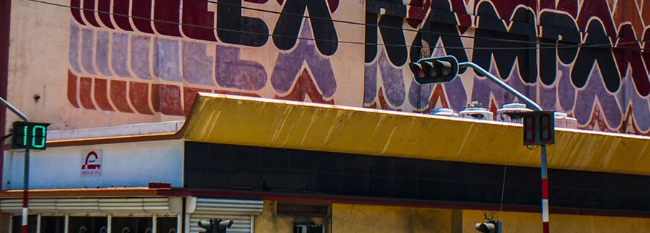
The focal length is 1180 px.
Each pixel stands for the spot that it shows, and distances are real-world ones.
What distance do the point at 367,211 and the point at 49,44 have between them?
1044cm

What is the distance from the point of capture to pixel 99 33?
35056 mm

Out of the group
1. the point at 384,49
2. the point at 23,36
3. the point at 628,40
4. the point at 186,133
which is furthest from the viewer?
the point at 628,40

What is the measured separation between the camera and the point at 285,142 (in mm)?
30392

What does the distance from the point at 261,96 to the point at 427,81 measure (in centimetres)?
1408

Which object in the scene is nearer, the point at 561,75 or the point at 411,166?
the point at 411,166

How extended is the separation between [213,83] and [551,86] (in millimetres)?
15052

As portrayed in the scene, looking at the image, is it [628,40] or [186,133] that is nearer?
[186,133]

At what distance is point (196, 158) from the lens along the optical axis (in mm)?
28883

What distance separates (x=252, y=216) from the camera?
29.7 m

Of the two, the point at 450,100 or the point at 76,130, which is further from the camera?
the point at 450,100

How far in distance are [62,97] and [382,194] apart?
9788 millimetres

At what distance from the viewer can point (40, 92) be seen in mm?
33906

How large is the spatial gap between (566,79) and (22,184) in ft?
74.9

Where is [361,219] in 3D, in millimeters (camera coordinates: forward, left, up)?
(32071, -997, -2798)

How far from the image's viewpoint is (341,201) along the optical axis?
31.0 m

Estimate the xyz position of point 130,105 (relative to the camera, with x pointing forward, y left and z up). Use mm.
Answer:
(35541, 5874, 350)

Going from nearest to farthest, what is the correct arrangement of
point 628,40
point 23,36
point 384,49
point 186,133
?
point 186,133
point 23,36
point 384,49
point 628,40

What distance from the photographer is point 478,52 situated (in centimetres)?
4373

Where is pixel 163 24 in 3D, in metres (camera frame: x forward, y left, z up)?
(36.23, 4.96, 2.85)

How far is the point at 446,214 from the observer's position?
113 feet

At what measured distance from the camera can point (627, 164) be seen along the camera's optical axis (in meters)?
38.7

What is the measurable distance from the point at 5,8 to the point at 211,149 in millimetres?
8896
